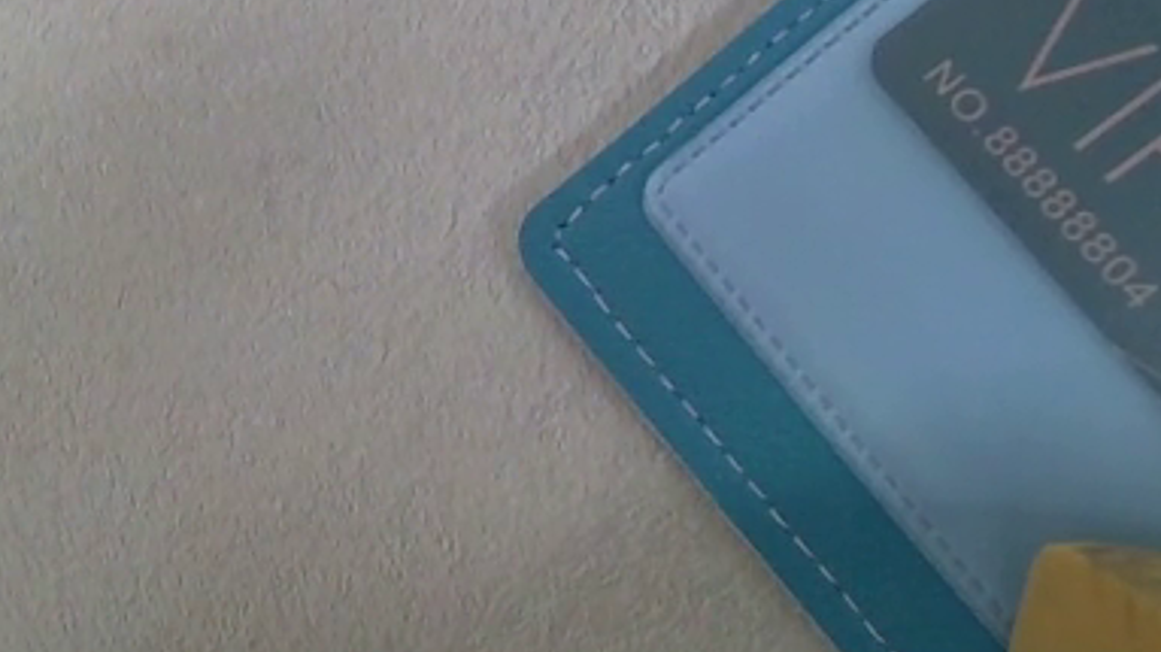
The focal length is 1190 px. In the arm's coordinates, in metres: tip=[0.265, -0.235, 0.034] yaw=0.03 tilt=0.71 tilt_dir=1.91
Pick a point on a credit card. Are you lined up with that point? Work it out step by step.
Credit card: pixel (1153, 80)
Spot straight below the gripper: (469, 584)
Error right in the picture ≈ 0.060 m
Error up in the picture ≈ 0.043 m
Picture right, in the arm's axes = (cos(yaw), sin(yaw)) = (cos(0.03), sin(0.03)) = (1.000, 0.030)
Picture up, in the arm's axes = (-sin(yaw), cos(yaw)) = (-0.030, 1.000)
Move = error right · picture right + error up · picture up = 0.060 · (1.000, 0.030) + 0.043 · (-0.030, 1.000) = (0.059, 0.045) m
Target = tip + move = (0.265, -0.235) + (0.059, 0.045) = (0.324, -0.190) m
Distance to move = √(0.059² + 0.045²) = 0.074 m
Lined up (within 0.02 m)? 0.074 ≥ 0.02, so no
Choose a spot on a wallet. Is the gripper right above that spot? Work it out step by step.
Wallet: pixel (998, 262)
Spot straight below the gripper: (469, 584)
Error right in the picture ≈ 0.047 m
Error up in the picture ≈ 0.029 m
Picture right, in the arm's axes = (cos(yaw), sin(yaw)) = (cos(0.03), sin(0.03)) = (1.000, 0.030)
Picture up, in the arm's axes = (-sin(yaw), cos(yaw)) = (-0.030, 1.000)
Move = error right · picture right + error up · picture up = 0.047 · (1.000, 0.030) + 0.029 · (-0.030, 1.000) = (0.046, 0.030) m
Target = tip + move = (0.265, -0.235) + (0.046, 0.030) = (0.311, -0.205) m
Distance to move = √(0.046² + 0.030²) = 0.055 m
Lined up (within 0.02 m)? 0.055 ≥ 0.02, so no
